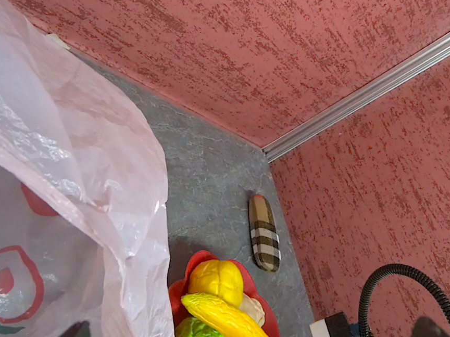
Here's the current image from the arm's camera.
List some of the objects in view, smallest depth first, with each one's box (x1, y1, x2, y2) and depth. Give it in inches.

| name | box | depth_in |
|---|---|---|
| yellow bell pepper | [187, 260, 244, 307] | 18.2 |
| plaid eyeglass case | [249, 195, 281, 273] | 27.5 |

